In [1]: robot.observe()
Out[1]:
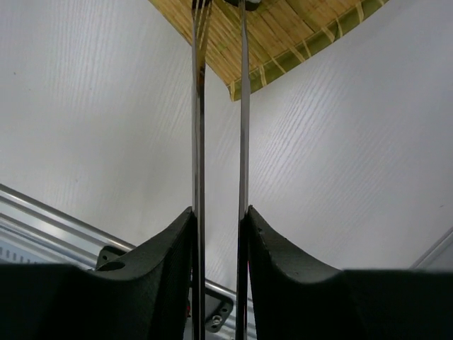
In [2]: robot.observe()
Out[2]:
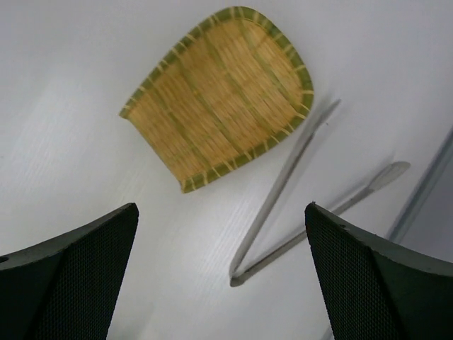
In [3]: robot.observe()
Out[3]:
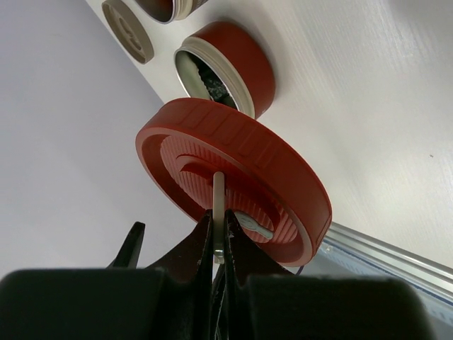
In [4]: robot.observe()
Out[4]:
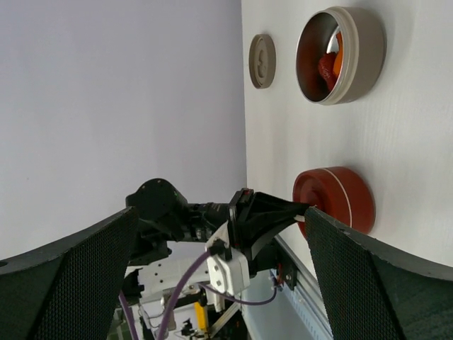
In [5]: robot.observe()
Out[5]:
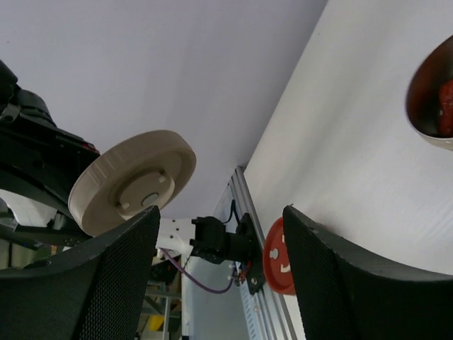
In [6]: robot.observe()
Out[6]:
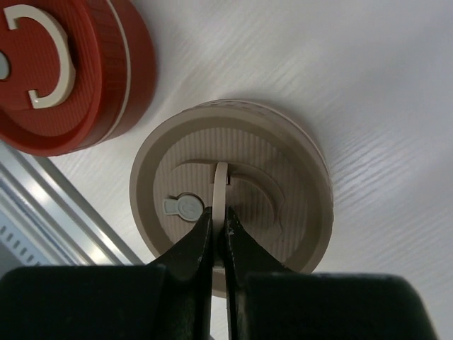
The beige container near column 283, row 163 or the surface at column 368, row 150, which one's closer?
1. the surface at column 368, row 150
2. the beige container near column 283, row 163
2
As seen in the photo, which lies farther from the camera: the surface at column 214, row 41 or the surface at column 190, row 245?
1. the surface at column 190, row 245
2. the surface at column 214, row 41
2
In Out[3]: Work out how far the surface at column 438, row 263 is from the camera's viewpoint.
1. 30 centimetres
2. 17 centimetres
1
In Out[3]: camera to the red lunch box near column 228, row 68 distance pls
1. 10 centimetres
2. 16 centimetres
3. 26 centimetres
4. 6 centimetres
3
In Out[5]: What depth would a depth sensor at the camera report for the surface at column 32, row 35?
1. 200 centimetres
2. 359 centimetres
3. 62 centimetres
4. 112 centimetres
3
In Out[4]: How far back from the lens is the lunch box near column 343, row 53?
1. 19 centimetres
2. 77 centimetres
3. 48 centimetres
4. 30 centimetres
4
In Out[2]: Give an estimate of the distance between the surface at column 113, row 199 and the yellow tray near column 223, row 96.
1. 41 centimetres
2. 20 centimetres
2
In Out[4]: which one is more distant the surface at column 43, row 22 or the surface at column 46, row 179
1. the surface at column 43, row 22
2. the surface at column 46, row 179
2
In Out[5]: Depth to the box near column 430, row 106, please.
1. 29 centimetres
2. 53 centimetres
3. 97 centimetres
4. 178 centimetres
1
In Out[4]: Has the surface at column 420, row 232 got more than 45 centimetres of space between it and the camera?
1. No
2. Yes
1
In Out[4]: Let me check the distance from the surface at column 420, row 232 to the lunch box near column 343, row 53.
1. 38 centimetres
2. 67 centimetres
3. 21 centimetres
3
